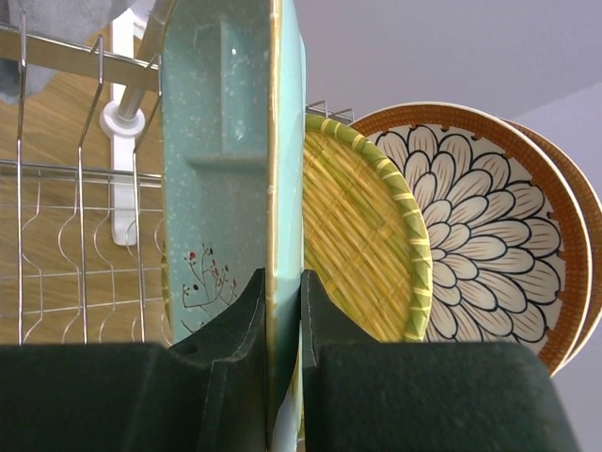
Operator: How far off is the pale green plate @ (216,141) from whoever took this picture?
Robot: 18.3 centimeters
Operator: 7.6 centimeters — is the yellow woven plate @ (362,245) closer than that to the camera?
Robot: Nope
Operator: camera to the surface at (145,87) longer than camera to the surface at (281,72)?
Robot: Yep
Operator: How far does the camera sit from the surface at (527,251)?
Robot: 21.5 centimeters
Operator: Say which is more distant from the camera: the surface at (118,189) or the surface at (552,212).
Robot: The surface at (118,189)
